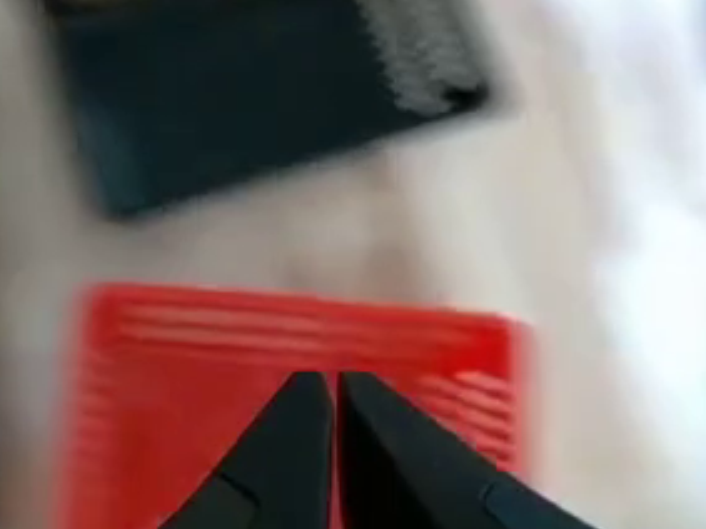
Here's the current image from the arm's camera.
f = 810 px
How much is the distance from the spot at pixel (510,101) to the spot at pixel (467,505) (cm)? Round it.
=> About 31 cm.
Estimate the distance that separates the spot at pixel (125,525) and the spot at pixel (158,81). Give it in cm. Round it.
=> About 16 cm.
distance from camera to the spot at pixel (467,505) (cm)? Round it.
=> About 7 cm.
Looking at this photo, what's the depth of the spot at pixel (510,101) (cm)? Round it.
=> About 36 cm.
Tell me the distance between the camera and the spot at pixel (125,23). Give it in cm. Round it.
=> About 31 cm.
